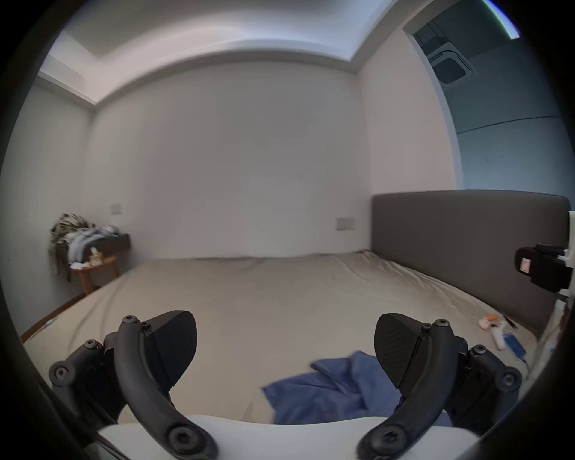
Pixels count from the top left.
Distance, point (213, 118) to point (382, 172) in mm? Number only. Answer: 1470
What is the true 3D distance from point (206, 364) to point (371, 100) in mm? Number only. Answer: 2000
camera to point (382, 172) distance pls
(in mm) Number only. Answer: 1217
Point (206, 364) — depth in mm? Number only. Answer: 337
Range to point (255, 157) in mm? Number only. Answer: 1226
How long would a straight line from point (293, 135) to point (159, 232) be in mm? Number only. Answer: 1392
